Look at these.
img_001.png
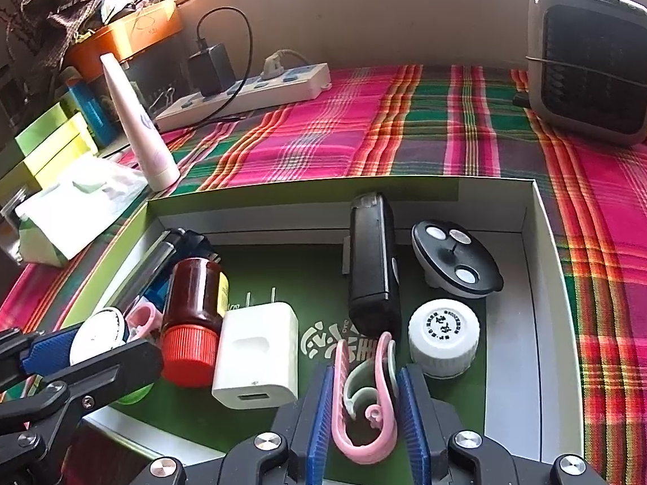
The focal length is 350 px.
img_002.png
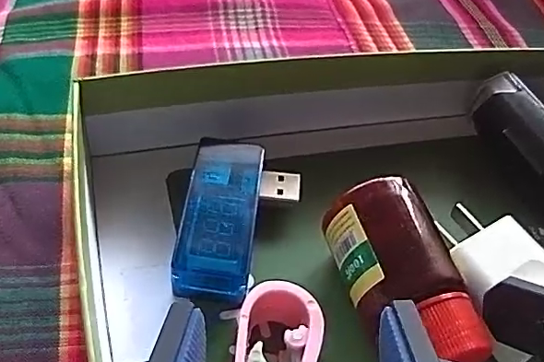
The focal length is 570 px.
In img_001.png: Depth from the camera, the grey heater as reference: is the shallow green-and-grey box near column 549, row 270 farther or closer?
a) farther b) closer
b
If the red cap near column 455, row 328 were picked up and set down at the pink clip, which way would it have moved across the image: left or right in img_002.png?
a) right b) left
b
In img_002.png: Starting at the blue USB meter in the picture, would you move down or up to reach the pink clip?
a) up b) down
b
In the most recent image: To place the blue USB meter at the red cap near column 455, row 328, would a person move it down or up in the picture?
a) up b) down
b
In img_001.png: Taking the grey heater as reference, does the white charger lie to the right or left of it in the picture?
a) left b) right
a
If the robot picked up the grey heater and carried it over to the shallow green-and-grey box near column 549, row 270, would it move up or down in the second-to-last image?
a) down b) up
a
